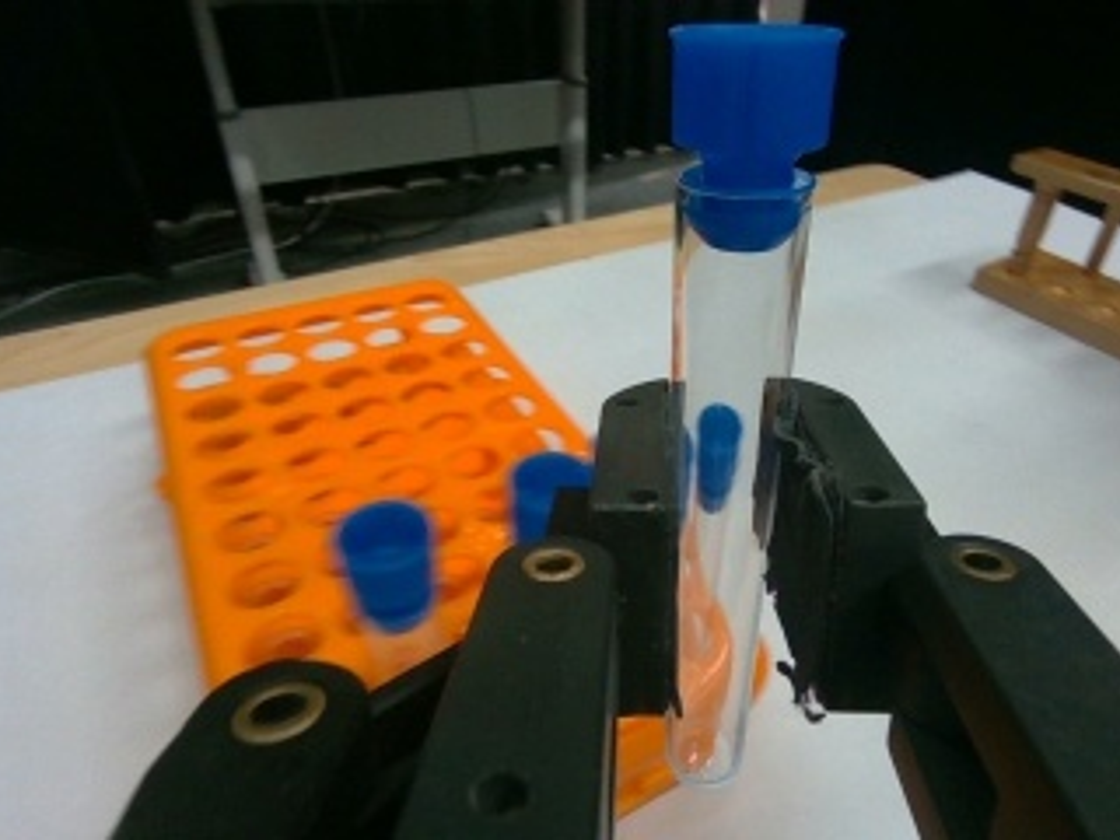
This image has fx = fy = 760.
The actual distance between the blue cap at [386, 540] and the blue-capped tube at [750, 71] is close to 9.7 cm.
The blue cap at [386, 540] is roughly 1.3 cm across.
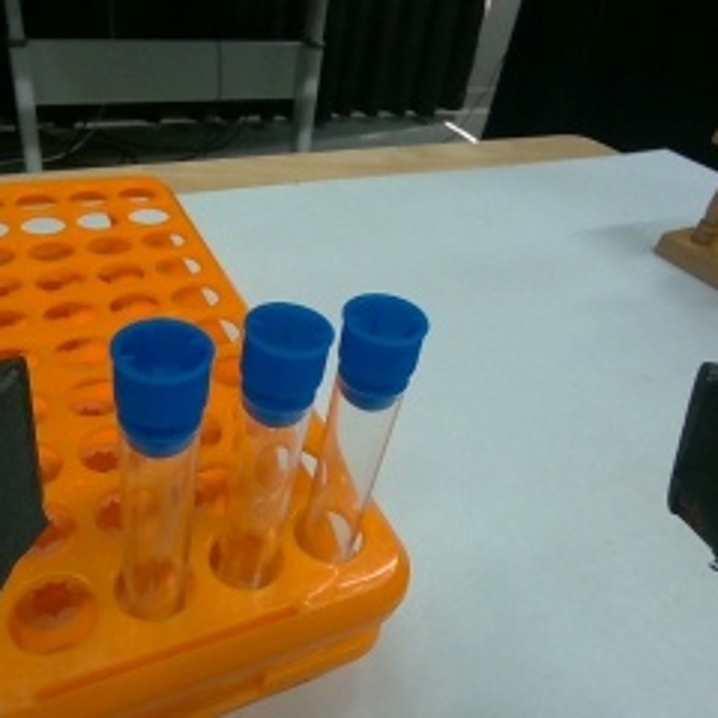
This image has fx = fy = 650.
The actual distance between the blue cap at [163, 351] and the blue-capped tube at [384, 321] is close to 4.5 cm.
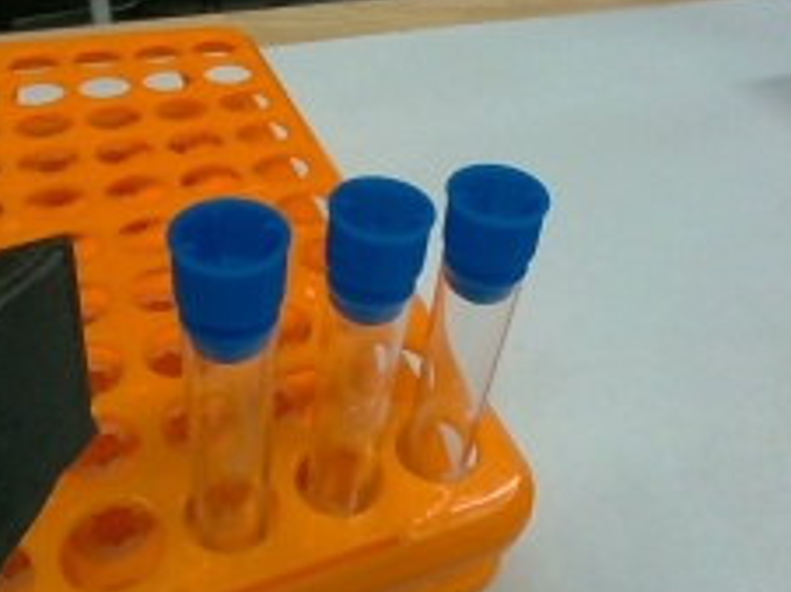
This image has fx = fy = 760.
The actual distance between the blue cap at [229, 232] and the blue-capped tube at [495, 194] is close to 4.4 cm.
